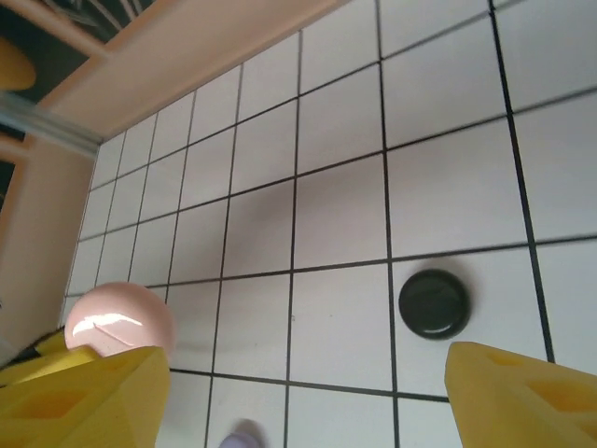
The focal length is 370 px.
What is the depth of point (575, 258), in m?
0.23
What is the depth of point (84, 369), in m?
0.08
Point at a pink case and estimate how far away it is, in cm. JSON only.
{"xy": [119, 320], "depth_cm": 15.8}
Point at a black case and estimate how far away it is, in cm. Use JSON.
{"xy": [434, 302], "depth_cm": 25.1}
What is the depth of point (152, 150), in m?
0.59
